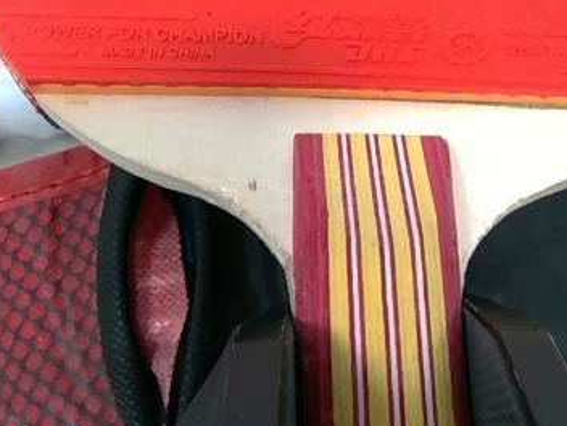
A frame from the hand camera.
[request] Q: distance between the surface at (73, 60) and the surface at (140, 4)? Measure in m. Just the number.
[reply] 0.015
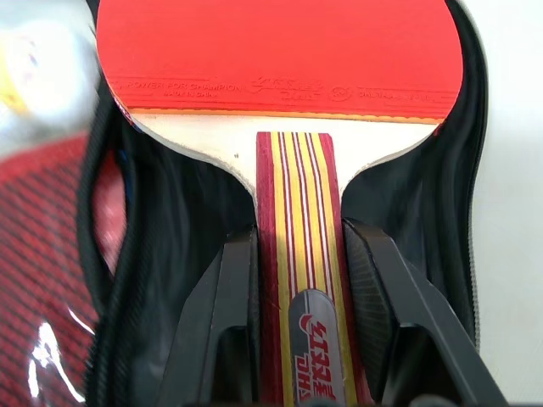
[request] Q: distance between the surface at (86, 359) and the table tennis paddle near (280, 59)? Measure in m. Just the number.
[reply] 0.129
